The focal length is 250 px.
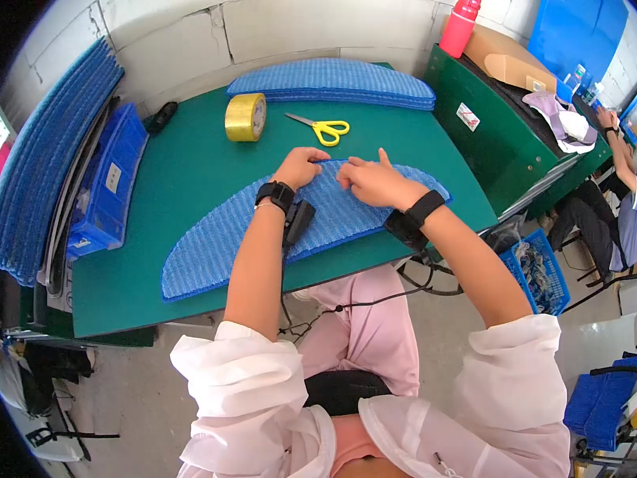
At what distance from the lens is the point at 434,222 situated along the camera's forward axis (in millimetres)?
277

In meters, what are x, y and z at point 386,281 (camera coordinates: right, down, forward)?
(0.136, 0.086, 0.475)

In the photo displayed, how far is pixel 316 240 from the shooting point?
0.365m

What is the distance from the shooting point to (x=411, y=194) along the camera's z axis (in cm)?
29.2

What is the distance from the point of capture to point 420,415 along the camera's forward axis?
20.4 centimetres

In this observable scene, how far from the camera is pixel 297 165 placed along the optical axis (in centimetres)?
36.3

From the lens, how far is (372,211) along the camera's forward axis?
38.0 centimetres

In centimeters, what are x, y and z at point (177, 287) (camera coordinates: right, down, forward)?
(-22.3, 7.4, 33.3)

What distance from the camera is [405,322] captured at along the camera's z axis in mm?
457

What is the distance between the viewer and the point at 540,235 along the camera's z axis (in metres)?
0.951

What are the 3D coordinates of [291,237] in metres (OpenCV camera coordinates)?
(-0.039, -0.002, 0.350)

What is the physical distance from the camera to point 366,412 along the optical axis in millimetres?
230

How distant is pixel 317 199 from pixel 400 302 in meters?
0.259

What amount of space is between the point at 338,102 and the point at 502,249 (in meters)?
1.089

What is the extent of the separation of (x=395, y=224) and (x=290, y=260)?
0.523ft
